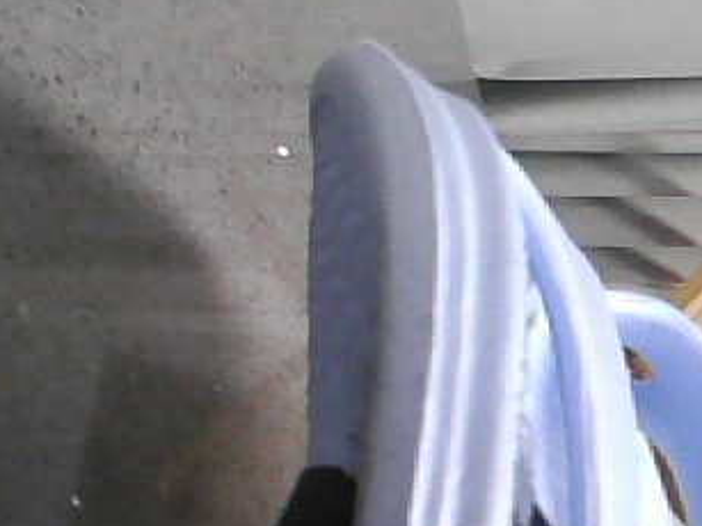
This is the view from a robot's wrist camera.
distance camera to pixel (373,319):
0.109 metres
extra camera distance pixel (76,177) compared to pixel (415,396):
0.200 metres
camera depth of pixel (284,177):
0.462 metres
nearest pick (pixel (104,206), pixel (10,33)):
pixel (10,33)
